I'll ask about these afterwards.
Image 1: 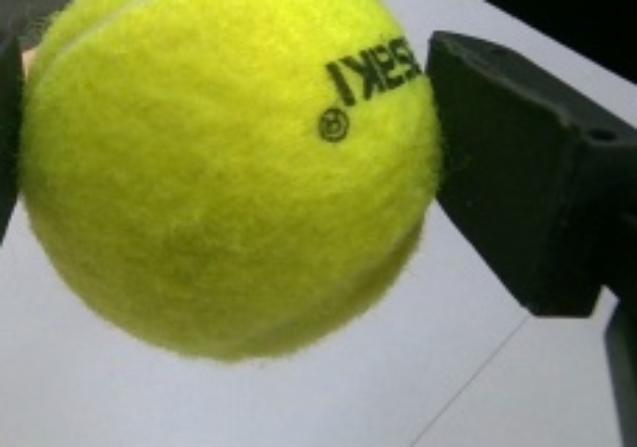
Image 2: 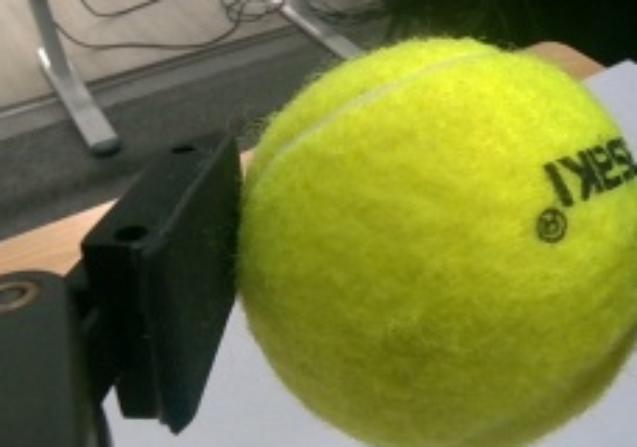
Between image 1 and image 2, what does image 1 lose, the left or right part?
Left

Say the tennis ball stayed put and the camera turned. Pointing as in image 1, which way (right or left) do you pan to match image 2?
Left

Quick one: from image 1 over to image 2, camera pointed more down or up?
Up

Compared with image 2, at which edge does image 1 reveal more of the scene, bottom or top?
Bottom

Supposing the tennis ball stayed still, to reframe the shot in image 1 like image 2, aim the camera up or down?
Up

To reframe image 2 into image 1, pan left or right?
Right

